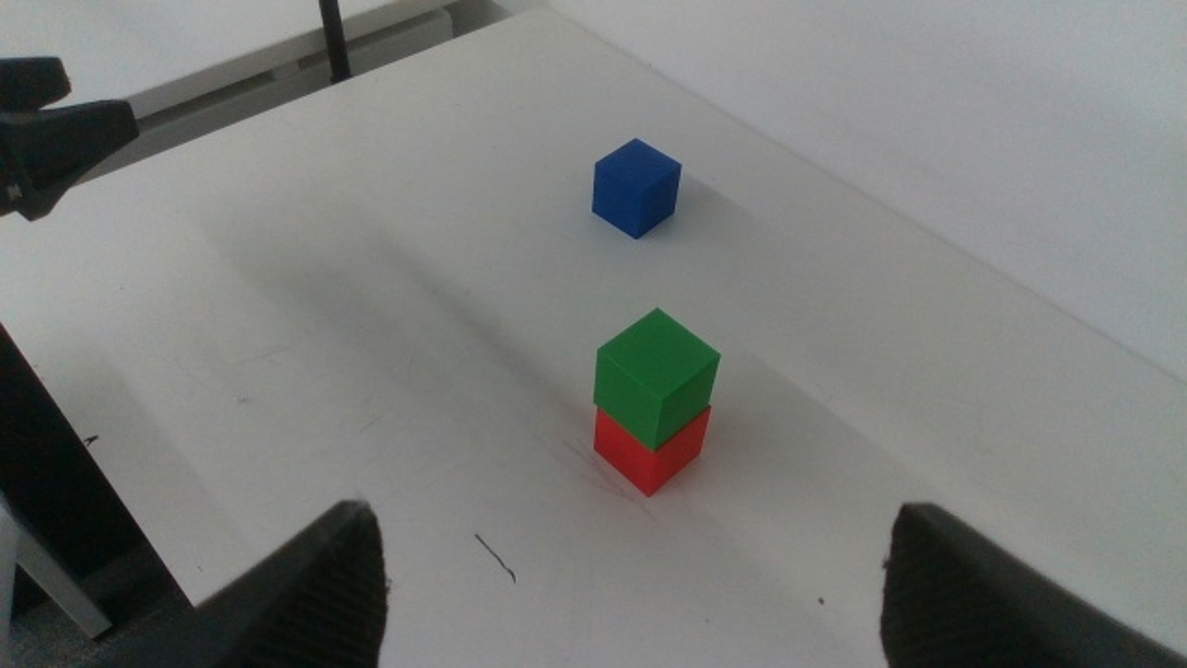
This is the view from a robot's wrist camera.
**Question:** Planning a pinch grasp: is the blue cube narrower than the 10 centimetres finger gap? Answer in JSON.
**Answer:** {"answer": true}

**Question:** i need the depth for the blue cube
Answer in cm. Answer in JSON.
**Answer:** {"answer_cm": 65.3}

